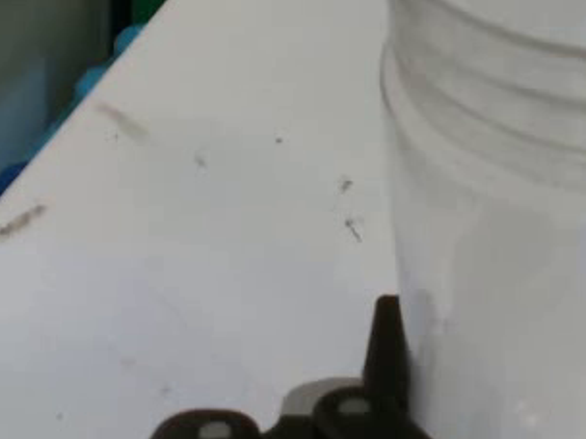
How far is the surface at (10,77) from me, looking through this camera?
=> Roughly 0.810m from the viewpoint.
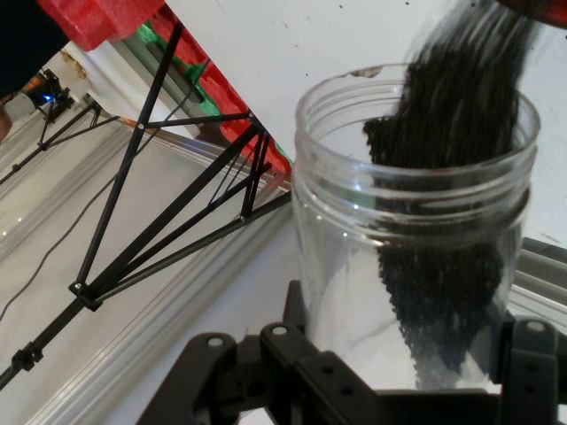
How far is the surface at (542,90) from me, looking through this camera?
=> Roughly 0.338m from the viewpoint.
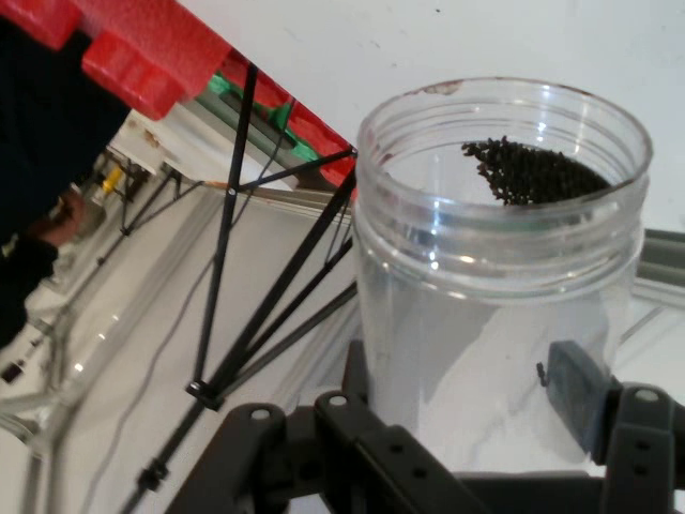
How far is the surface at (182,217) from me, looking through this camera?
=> Roughly 3.022m from the viewpoint.
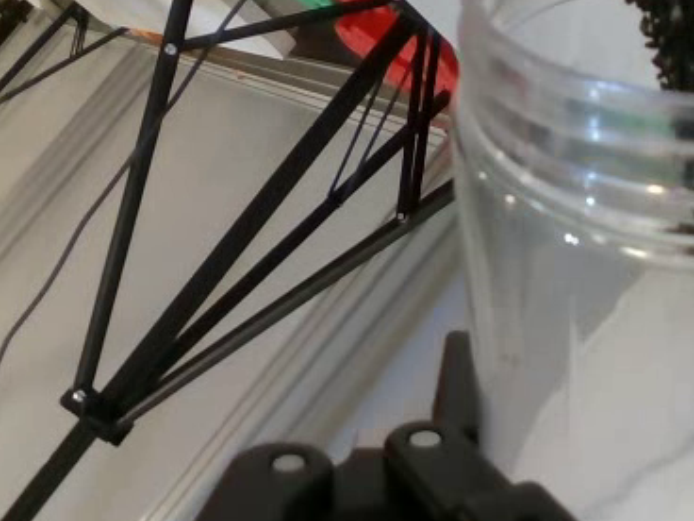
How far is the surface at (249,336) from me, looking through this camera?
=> Roughly 0.894m from the viewpoint.
